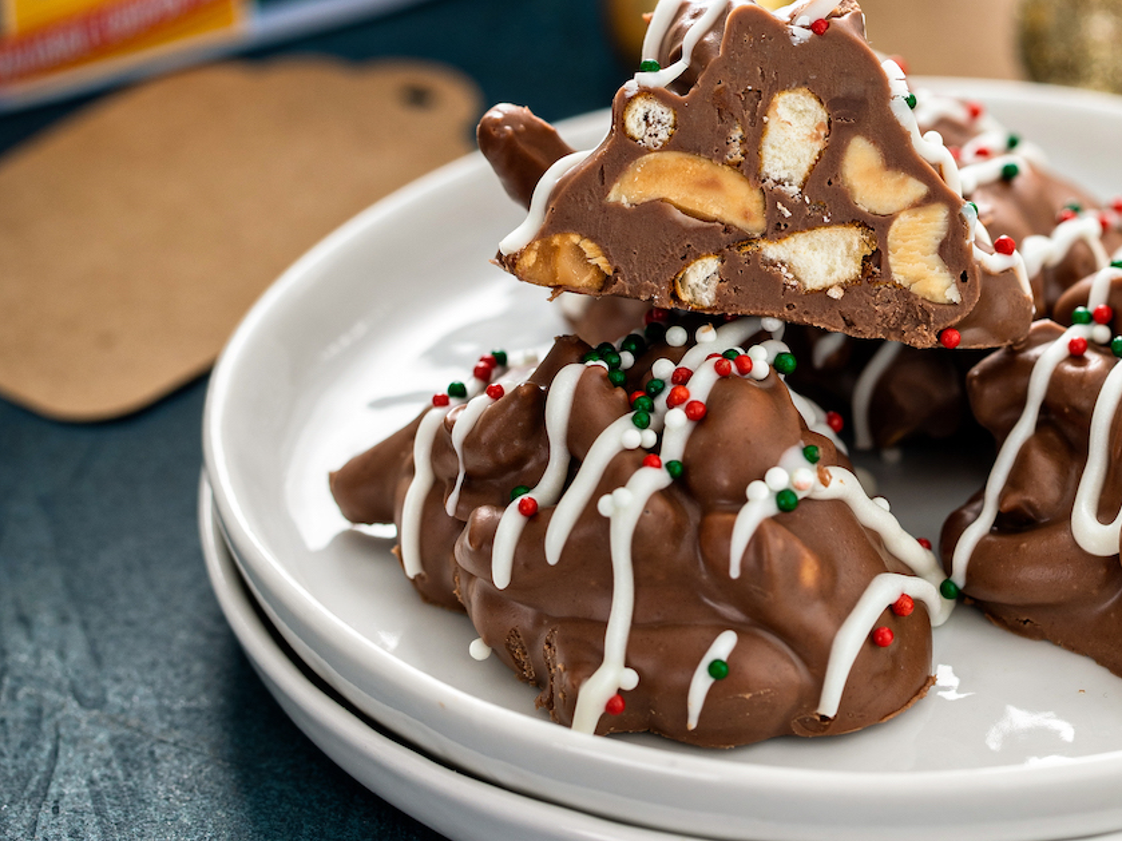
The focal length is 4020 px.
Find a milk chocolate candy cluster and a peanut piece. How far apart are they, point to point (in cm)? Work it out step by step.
Milk chocolate candy cluster: at (659, 542), depth ≈ 41.2 cm
Peanut piece: at (690, 189), depth ≈ 41.2 cm
Offset in the image plane ≈ 3.6 cm
Depth offset = 41.2 - 41.2 = 0.0 cm
Straight-line distance = √(offset in the image plane² + depth offset²) = √(3.6² + 0.0²) = 3.6 cm
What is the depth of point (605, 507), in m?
0.413
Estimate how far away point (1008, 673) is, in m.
0.423
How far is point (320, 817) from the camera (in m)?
0.430
